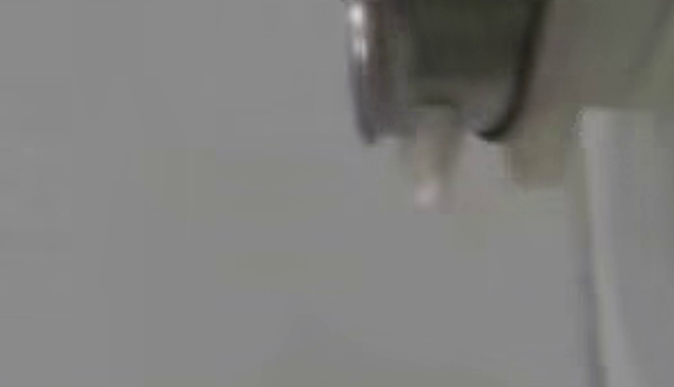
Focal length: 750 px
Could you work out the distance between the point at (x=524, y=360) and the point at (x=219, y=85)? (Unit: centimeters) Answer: My estimate is 38.2 centimeters.
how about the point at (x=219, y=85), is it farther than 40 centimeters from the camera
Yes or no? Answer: Yes
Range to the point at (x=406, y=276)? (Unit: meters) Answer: Roughly 0.693 meters.
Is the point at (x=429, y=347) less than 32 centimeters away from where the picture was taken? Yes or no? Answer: No
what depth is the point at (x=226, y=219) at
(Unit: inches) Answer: The point at (x=226, y=219) sits about 27.4 inches away.
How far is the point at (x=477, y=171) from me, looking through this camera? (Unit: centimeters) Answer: I'd estimate 70.6 centimeters.
